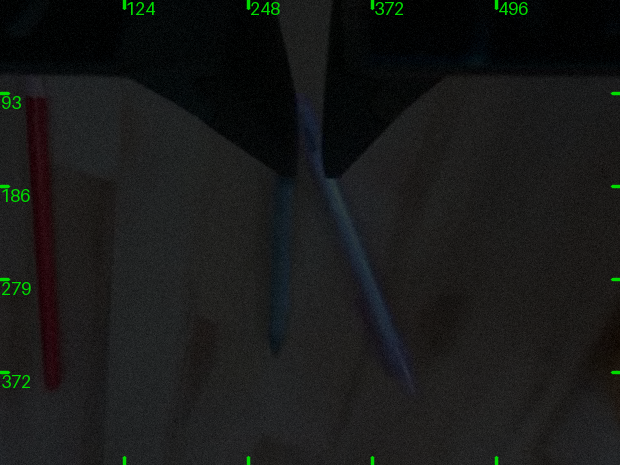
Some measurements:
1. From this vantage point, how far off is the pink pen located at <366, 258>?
17.6 centimeters
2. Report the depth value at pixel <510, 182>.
15.4 centimeters
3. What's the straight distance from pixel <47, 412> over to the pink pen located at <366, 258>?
21.2 centimeters
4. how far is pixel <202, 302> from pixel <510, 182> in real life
14.6 centimeters
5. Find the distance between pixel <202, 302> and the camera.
20.3 centimeters
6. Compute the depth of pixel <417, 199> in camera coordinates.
16.4 centimeters
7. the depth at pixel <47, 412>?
25.2 centimeters
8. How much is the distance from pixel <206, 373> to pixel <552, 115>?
19.6 centimeters
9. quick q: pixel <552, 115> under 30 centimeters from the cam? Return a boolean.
true
